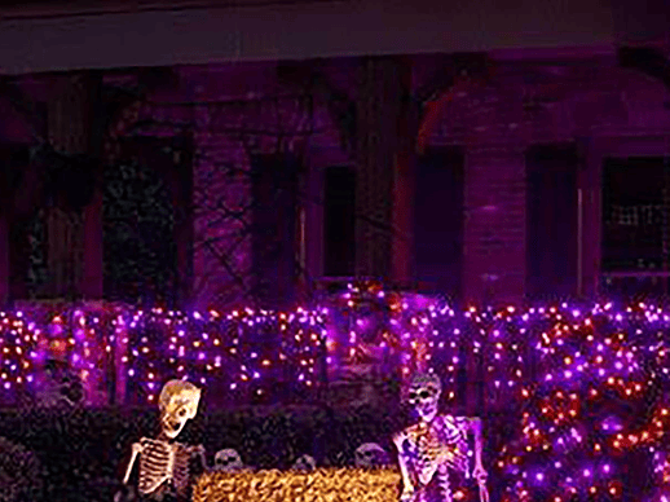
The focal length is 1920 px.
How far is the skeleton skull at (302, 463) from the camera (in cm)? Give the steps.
Opposite edges: (291, 466), (317, 466)
Real size ≈ 15.2 cm
Size in pixels = 317 - 291 = 26 px
Depth = focal length × real size / size in pixels = 1920 × 15.2 / 26 = 1122.5 cm
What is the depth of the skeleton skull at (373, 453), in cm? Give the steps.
Opposite edges: (353, 457), (389, 457)
Real size ≈ 21.8 cm
Size in pixels = 389 - 353 = 36 px
Depth = focal length × real size / size in pixels = 1920 × 21.8 / 36 = 1162.7 cm
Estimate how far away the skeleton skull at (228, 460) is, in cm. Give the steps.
Opposite edges: (213, 466), (244, 466)
Real size ≈ 19.0 cm
Size in pixels = 244 - 213 = 31 px
Depth = focal length × real size / size in pixels = 1920 × 19.0 / 31 = 1176.8 cm
